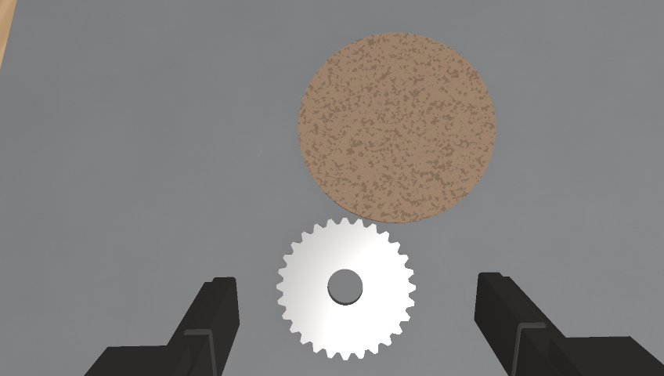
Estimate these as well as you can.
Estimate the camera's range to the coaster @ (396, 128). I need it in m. Somewhere near 0.177 meters.
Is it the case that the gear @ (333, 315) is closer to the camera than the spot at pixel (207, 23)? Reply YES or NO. YES
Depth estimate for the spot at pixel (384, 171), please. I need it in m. About 0.174 meters.
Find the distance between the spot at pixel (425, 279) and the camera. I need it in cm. Close to 17.1 centimeters.
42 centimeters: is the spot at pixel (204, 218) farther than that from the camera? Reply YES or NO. NO
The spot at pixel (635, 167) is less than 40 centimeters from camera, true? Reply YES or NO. YES
